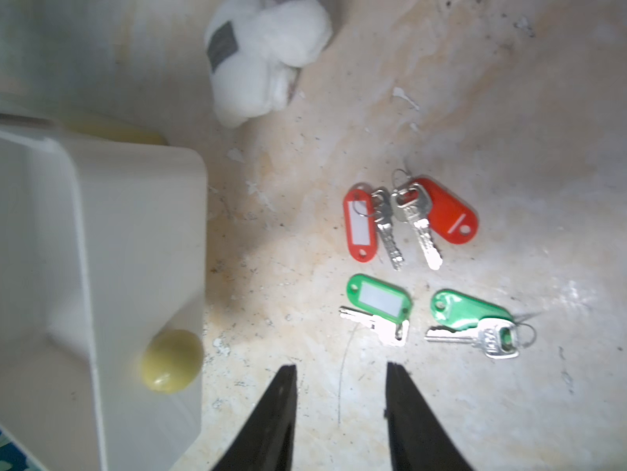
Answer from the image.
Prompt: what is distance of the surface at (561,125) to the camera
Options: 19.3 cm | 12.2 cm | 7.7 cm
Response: 12.2 cm

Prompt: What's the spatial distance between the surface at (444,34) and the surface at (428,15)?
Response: 1.4 cm

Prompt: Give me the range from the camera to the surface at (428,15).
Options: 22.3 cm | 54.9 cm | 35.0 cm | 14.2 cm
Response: 14.2 cm

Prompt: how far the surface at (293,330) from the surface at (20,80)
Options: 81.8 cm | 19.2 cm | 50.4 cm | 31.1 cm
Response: 50.4 cm

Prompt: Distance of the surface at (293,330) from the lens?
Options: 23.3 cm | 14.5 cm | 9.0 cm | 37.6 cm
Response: 23.3 cm

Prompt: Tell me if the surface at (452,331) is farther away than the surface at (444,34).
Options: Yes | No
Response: Yes

